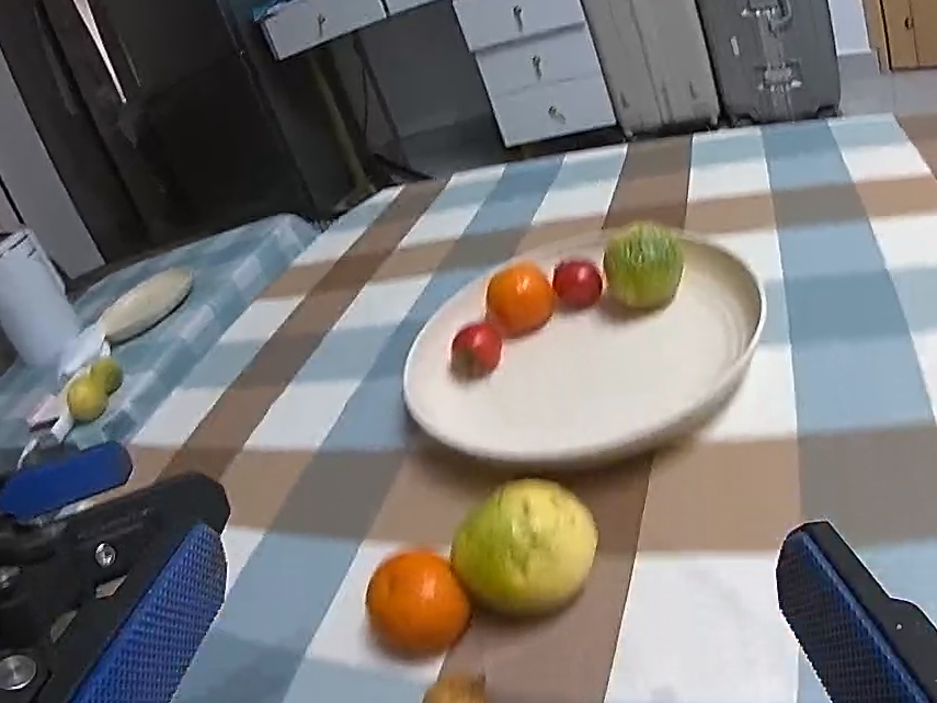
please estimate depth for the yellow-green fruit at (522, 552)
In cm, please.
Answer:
approx. 23 centimeters
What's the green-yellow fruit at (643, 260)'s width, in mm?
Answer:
approx. 45 millimeters
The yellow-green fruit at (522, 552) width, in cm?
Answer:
approx. 5 centimeters
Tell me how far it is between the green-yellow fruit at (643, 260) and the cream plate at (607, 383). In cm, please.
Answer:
approx. 7 centimeters
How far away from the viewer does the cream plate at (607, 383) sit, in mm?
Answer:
approx. 344 millimeters
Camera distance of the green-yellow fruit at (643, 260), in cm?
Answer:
approx. 36 centimeters
